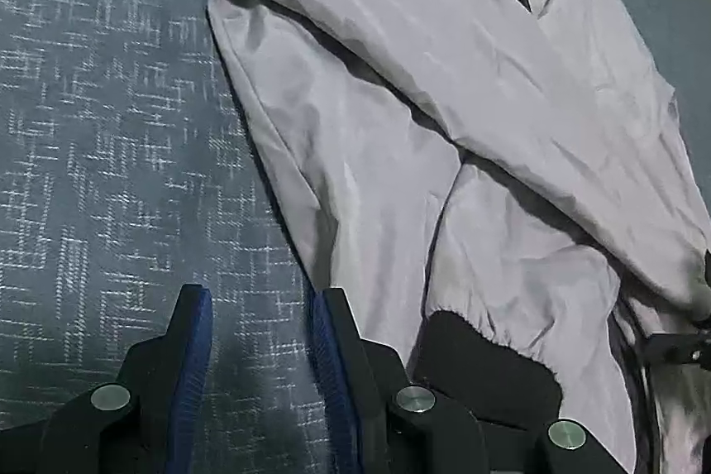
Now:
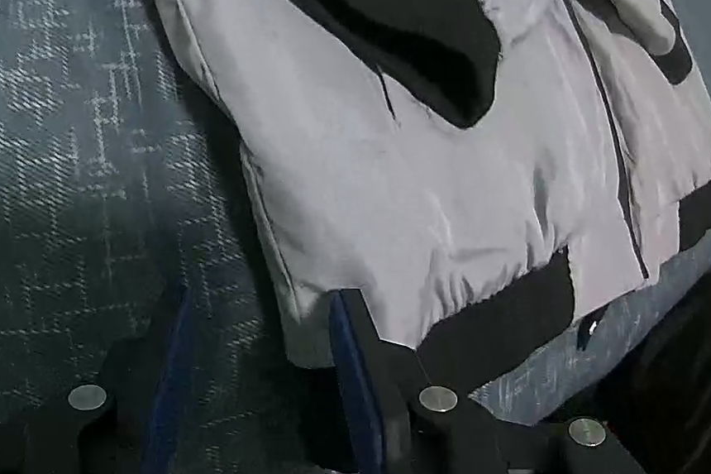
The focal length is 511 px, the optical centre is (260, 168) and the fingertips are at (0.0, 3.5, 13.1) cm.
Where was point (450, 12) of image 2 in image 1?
[529, 395]
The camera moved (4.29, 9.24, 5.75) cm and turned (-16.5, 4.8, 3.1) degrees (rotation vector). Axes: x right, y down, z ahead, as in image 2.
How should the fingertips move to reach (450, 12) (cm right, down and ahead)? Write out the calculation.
Same point in image 1: (529, 395)
Lens distortion: too large to triangulate
Depth by eye ≈ 16.7 cm
Right of the camera ≈ 6.8 cm
Down from the camera ≈ -5.6 cm
Offset = (right, down, depth) - fingertips = (6.8, -5.6, 16.7) - (0.0, 3.5, 13.1) = (6.8, -9.1, 3.6) cm
Would closing now pinch that exact spot? no
